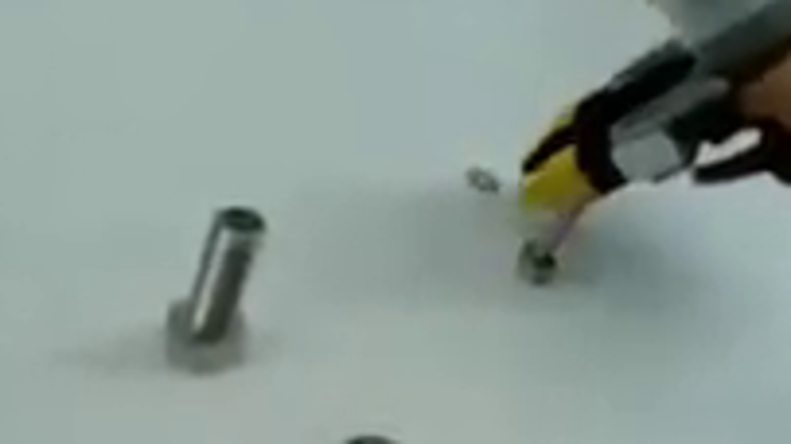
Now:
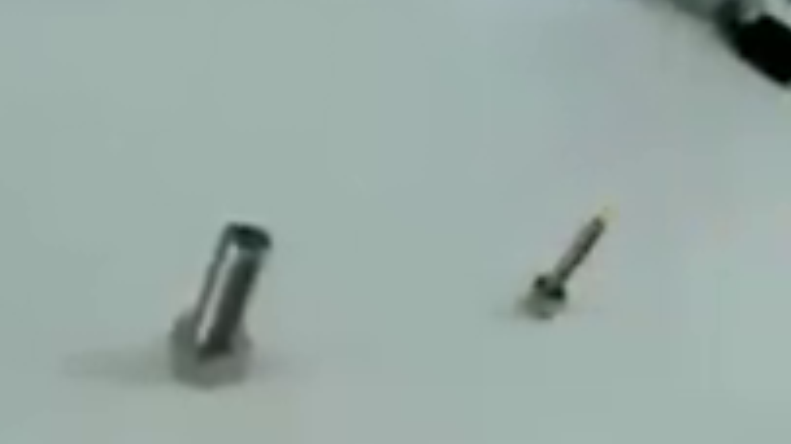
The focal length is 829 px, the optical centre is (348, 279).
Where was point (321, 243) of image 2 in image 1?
[313, 223]
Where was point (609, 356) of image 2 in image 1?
[608, 329]
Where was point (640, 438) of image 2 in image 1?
[642, 411]
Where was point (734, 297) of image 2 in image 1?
[732, 267]
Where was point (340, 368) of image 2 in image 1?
[337, 350]
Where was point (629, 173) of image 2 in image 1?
hidden
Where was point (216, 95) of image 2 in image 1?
[204, 79]
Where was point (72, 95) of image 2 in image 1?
[58, 85]
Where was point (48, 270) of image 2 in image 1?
[40, 262]
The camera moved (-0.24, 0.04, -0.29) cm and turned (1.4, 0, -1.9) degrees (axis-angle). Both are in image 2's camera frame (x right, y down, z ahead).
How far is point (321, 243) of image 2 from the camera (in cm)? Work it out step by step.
In image 1: (313, 223)
Lens distortion: small
Corrected for the turn = (313, 223) rotated by (-1.4, 0, 1.9) degrees = (315, 242)
Disparity in x = 315 - 321 = -6 px, too small to triangulate
Depth ≈ 39.9 cm
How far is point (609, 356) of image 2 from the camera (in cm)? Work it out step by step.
In image 1: (608, 329)
Lens distortion: too large to triangulate
Depth ≈ 41.8 cm
